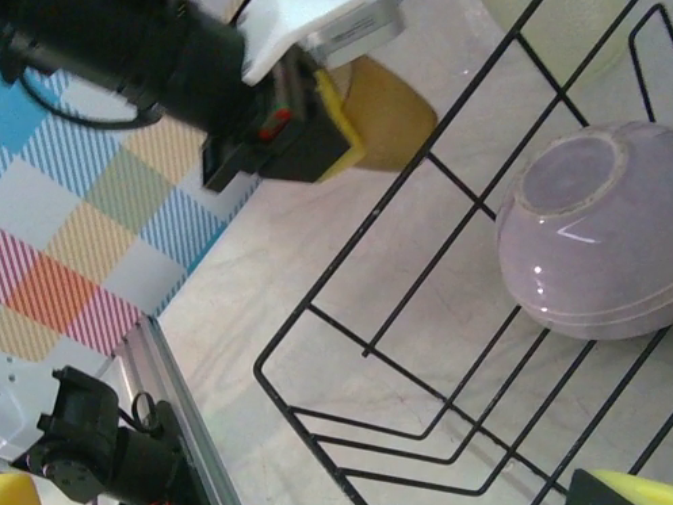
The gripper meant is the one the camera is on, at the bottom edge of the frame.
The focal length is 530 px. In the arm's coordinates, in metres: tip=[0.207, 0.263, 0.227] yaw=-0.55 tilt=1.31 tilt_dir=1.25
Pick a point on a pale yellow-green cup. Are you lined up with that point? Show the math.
Pale yellow-green cup: at (569, 30)
Where the gripper would land if it went straight down: below the image
Gap right in the image ≈ 0.113 m
Gap up in the image ≈ 0.347 m
Image right, in the arm's axes = (cos(yaw), sin(yaw)) = (cos(-0.55), sin(-0.55)) = (0.853, -0.523)
Image up, in the arm's axes = (-sin(yaw), cos(yaw)) = (0.523, 0.853)
Move = gap right * image right + gap up * image up = 0.113 * (0.853, -0.523) + 0.347 * (0.523, 0.853) = (0.278, 0.237) m
New position = tip + move = (0.207, 0.263) + (0.278, 0.237) = (0.485, 0.500) m
Distance to move = sqrt(0.278^2 + 0.237^2) = 0.365 m
Lined up (within 0.02 m)? 0.365 >= 0.02, so no
